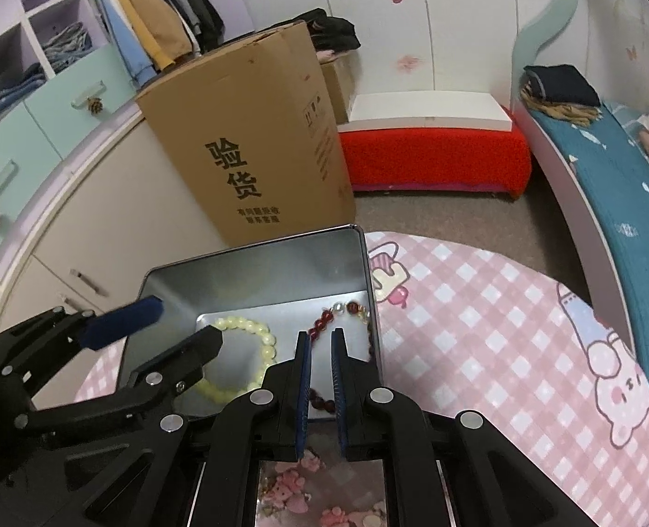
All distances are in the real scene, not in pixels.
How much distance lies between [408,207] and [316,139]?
24.29 inches

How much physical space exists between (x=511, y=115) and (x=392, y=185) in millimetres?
692

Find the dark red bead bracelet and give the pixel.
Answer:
[346,322]

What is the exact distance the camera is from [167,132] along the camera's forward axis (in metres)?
0.687

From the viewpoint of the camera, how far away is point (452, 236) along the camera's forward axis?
107.1 cm

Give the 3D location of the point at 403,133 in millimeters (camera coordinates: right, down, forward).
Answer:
(294, -486, 967)

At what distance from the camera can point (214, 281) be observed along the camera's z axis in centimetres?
18.1

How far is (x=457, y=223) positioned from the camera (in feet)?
3.618

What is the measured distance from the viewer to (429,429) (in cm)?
6.4

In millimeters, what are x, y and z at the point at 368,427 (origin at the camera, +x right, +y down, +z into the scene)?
(12, 43, 66)

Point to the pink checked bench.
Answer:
(485, 317)

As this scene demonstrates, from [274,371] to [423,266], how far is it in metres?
0.145

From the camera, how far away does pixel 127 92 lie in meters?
0.656

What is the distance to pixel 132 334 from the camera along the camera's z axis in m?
0.136

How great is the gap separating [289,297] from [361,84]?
130.0cm

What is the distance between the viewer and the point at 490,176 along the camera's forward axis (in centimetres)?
100.5

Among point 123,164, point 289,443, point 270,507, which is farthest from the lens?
point 123,164

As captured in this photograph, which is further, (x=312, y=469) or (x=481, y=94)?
(x=481, y=94)

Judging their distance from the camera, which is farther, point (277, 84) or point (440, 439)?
point (277, 84)
